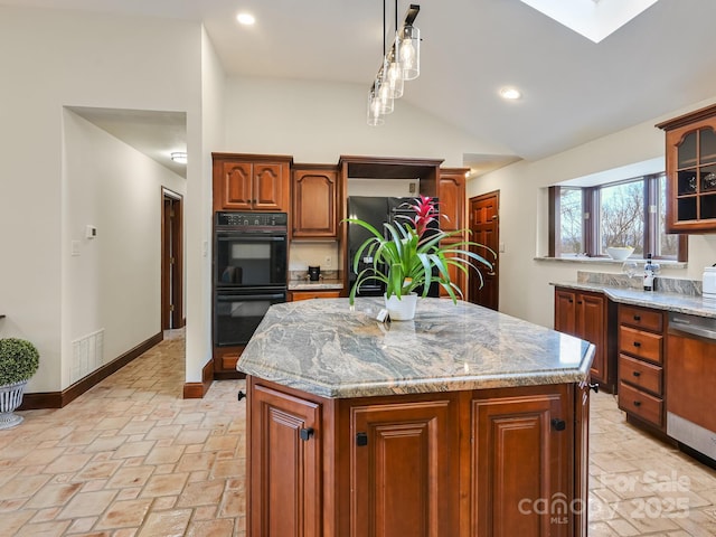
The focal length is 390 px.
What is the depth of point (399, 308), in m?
1.896
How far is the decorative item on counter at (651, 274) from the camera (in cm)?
315.0
